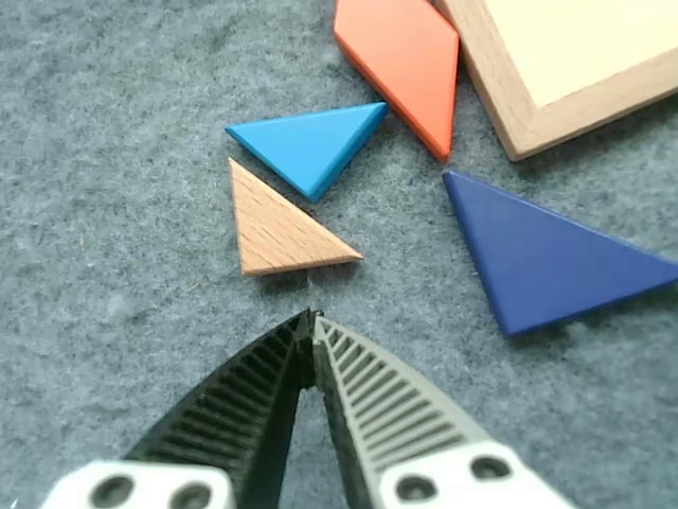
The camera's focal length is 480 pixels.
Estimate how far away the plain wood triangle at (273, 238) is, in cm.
13.3
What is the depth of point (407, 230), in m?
0.137
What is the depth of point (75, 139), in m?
0.157
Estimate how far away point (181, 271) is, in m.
0.147
